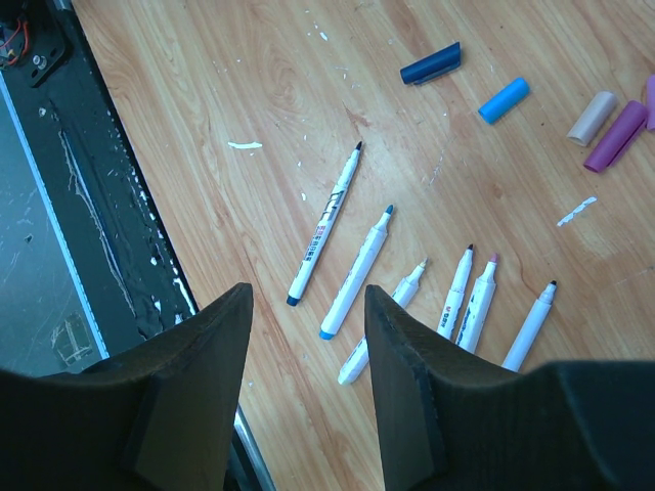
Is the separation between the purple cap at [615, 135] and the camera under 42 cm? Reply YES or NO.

YES

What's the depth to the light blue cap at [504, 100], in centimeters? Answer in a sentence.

The light blue cap at [504, 100] is at a depth of 25.1 cm.

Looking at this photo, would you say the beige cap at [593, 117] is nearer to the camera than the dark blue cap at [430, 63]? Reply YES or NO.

YES

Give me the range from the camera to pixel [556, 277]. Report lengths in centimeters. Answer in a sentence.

Seen from the camera, pixel [556, 277] lies at a depth of 25.0 cm.

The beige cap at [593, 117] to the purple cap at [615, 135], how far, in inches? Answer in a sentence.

The actual distance between the beige cap at [593, 117] and the purple cap at [615, 135] is close to 0.6 in.

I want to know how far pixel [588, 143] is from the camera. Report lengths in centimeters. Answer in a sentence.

The camera is separated from pixel [588, 143] by 24.2 cm.

